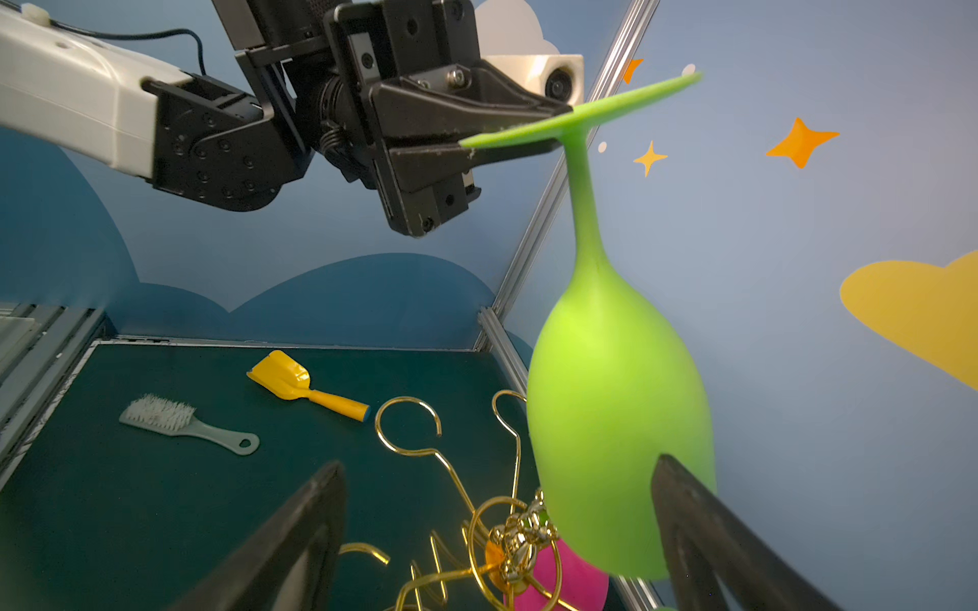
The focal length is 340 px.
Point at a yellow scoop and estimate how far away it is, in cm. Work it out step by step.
Pixel: (280, 374)
Opposite edges: (260, 361), (347, 416)
Span in pixels = √((347 - 260)² + (416 - 361)²) = 103 px
Physical span ≈ 17.2 cm
Depth = focal length × physical span / span in pixels = 340 × 17.2 / 103 = 56.8 cm
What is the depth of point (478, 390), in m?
0.770
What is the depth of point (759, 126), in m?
0.452
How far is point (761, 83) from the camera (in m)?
0.455
